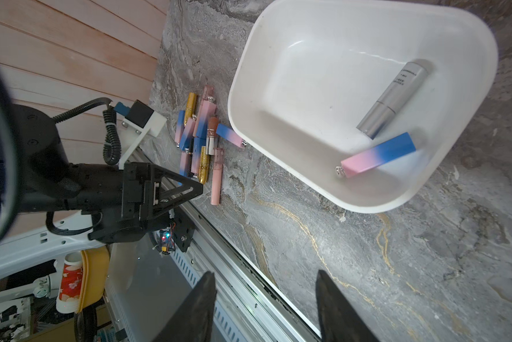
Question: Is the gap between the fingertips and the lipstick at pixel [398, 146] smaller than 8 cm?
Answer: no

Question: Is the gap between the fingertips and the pink gloss tube at pixel [218, 157] smaller than 10 cm?
Answer: no

